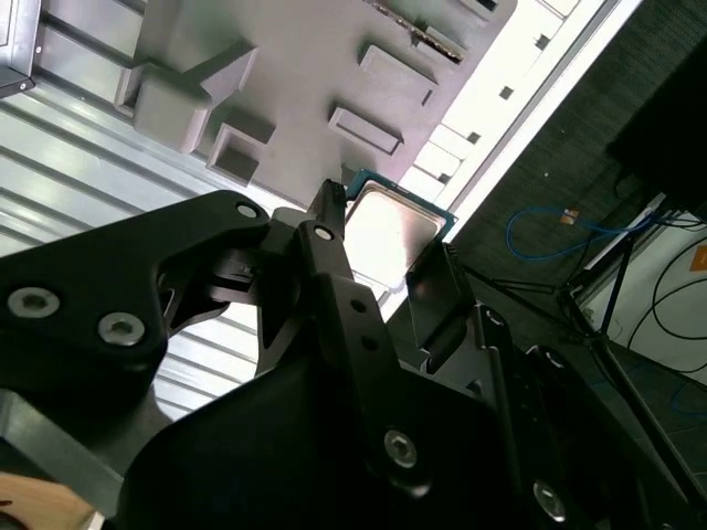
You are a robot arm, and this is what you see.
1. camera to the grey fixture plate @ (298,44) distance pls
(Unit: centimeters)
Approximately 30.5 centimeters.
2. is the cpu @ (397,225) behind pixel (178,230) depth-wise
Yep.
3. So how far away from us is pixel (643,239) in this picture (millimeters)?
About 1208 millimeters.
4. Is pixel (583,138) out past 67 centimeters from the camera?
Yep.
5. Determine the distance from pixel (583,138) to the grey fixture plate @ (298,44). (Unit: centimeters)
About 113.5 centimeters.
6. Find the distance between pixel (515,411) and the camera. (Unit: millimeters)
I'd say 82 millimeters.
